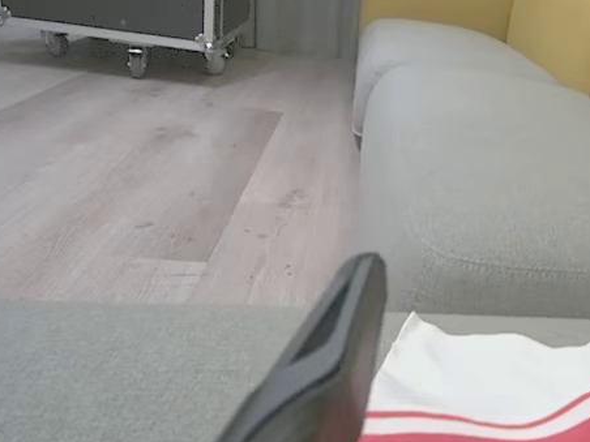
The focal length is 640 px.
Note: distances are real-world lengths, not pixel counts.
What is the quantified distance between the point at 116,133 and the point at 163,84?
0.638 m

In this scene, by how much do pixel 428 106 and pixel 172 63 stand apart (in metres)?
1.996

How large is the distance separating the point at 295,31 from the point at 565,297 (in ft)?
10.391

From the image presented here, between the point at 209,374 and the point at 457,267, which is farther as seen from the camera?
the point at 457,267

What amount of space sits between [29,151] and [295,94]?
3.593 feet

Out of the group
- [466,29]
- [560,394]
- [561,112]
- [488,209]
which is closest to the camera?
[560,394]

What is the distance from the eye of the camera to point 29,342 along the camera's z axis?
378 mm

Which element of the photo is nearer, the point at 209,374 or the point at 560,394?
the point at 560,394

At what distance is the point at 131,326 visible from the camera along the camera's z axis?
0.396m

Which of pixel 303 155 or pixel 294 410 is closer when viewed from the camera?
pixel 294 410

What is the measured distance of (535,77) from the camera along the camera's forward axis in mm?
1625

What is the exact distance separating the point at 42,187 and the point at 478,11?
1.797m

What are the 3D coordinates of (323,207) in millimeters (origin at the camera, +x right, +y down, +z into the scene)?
(68, -30, 1558)

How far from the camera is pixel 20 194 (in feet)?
4.961

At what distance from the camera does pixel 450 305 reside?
57.6cm

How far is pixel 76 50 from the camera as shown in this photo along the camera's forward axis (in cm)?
295.9

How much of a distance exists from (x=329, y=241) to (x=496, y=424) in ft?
3.665

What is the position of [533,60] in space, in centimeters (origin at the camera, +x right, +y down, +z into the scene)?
(80.6, -56.8, 211.1)

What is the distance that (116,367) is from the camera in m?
0.350

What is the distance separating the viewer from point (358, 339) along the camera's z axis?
89 mm

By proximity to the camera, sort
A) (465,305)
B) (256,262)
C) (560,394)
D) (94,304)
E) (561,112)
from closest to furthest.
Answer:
1. (560,394)
2. (94,304)
3. (465,305)
4. (561,112)
5. (256,262)

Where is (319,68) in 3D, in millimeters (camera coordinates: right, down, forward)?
(120, -738, 3208)

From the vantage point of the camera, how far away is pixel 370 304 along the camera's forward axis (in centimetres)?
9.6
